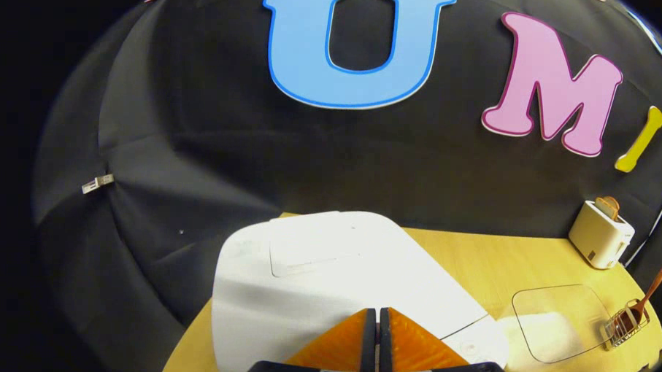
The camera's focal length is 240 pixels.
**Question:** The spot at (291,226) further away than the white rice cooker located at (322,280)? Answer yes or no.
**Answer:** yes

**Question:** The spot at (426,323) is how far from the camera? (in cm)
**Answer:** 13.6cm, roughly.

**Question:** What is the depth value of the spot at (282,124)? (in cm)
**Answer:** Close to 44.6cm.

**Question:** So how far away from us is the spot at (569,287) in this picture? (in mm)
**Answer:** I'd estimate 261mm.

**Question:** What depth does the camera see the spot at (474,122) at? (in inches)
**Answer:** Looks like 13.9in.

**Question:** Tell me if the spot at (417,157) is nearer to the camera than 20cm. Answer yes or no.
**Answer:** no

